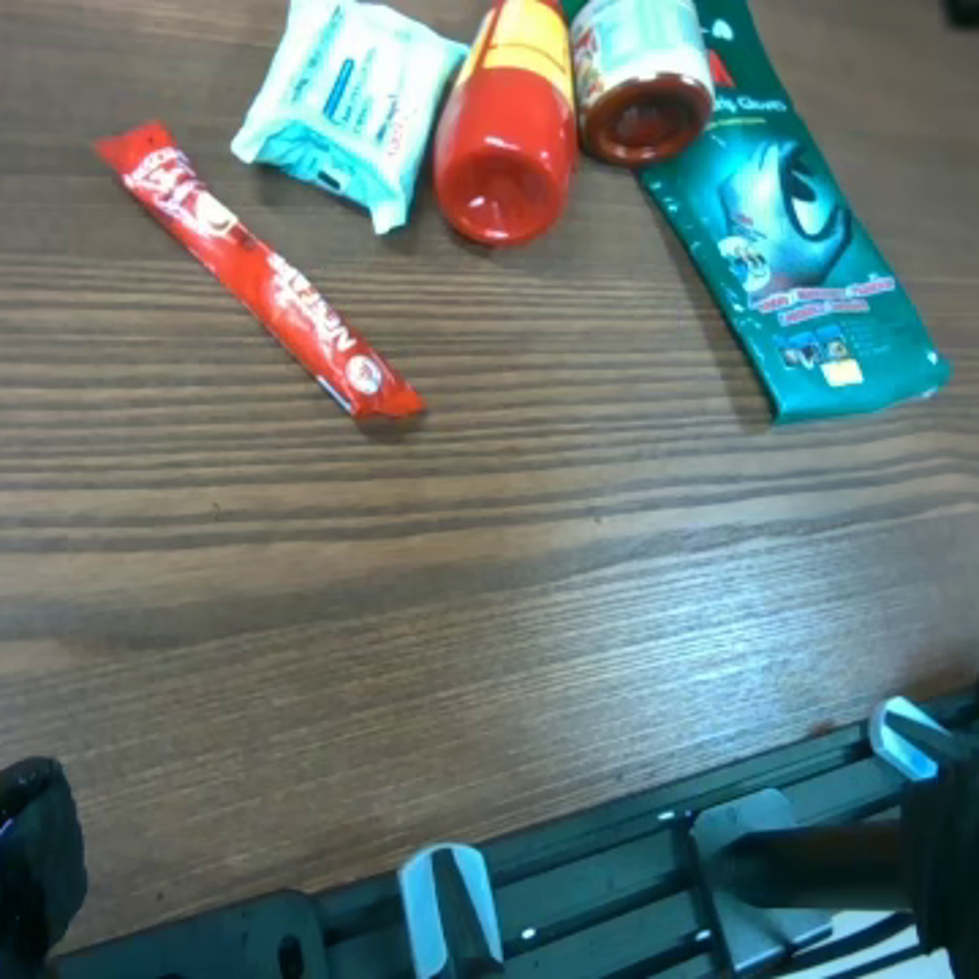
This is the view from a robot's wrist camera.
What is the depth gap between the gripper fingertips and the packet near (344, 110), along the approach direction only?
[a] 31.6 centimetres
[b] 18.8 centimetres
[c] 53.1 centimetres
a
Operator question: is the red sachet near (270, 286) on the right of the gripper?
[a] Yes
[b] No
b
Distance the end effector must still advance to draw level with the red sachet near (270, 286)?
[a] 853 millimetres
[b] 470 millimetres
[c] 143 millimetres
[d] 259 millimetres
d
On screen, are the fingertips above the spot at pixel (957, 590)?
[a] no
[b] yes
a
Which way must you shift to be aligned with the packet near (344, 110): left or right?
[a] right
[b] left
b
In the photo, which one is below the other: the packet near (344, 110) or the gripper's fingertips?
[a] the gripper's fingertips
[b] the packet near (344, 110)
a
